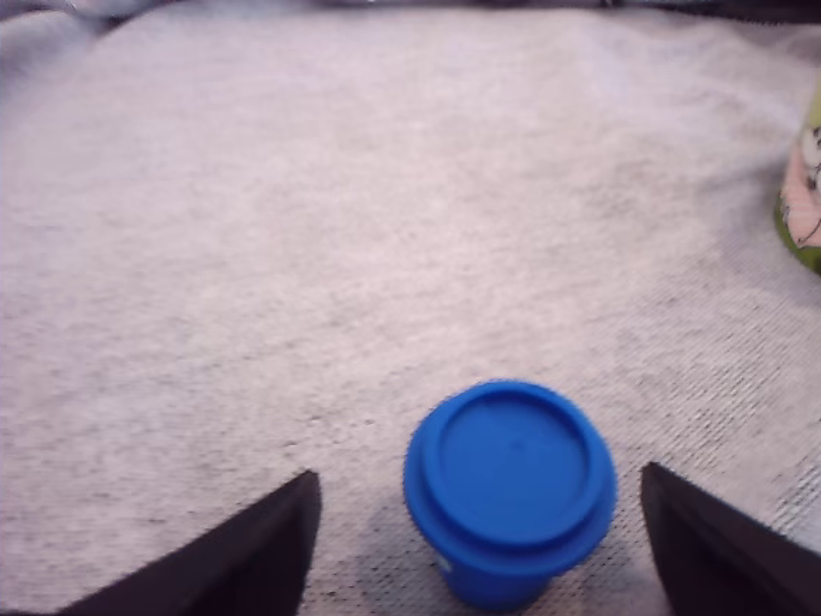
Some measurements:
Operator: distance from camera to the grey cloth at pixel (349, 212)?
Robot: 20.7 cm
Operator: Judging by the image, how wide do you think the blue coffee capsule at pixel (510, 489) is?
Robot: 3.4 cm
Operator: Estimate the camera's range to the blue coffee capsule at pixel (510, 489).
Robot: 10.4 cm
